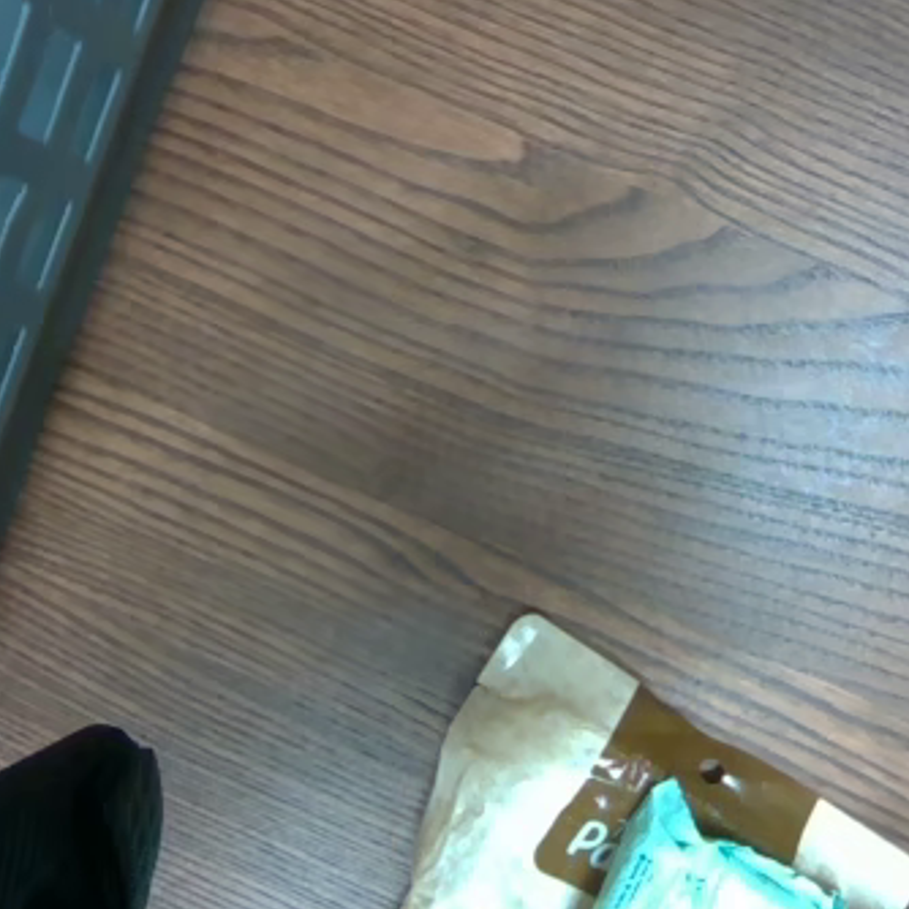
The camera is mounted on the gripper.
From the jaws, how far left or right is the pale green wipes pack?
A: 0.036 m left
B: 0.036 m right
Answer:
B
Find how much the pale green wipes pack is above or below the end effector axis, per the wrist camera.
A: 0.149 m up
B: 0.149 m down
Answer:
B
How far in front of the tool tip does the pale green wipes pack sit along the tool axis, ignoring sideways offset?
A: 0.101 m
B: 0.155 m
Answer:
A
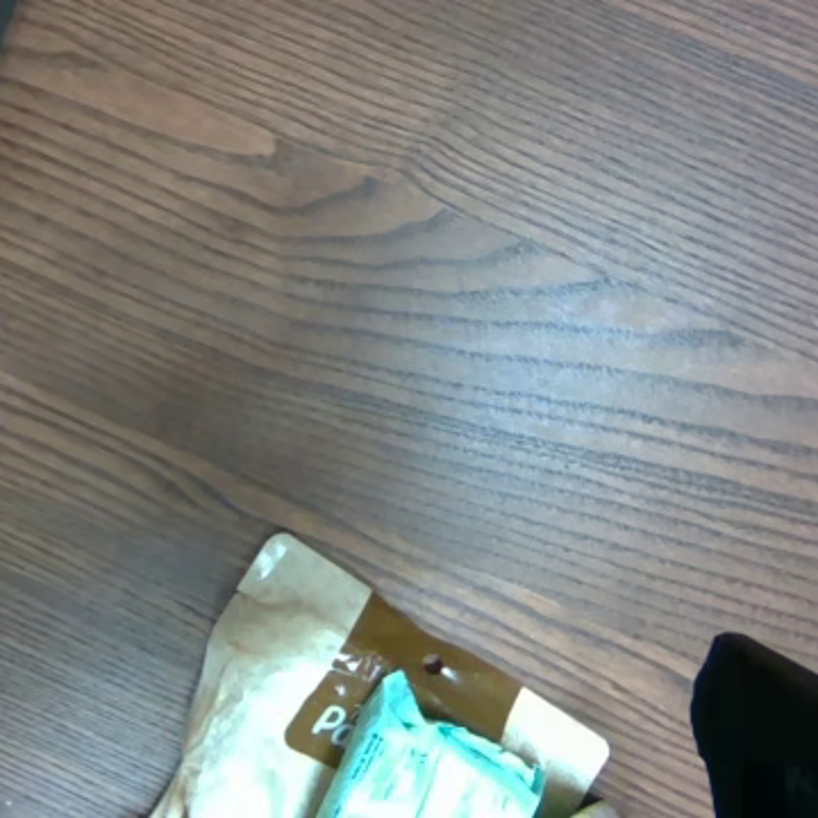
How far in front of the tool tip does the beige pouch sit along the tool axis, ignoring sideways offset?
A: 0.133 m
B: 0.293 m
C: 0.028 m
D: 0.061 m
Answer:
A
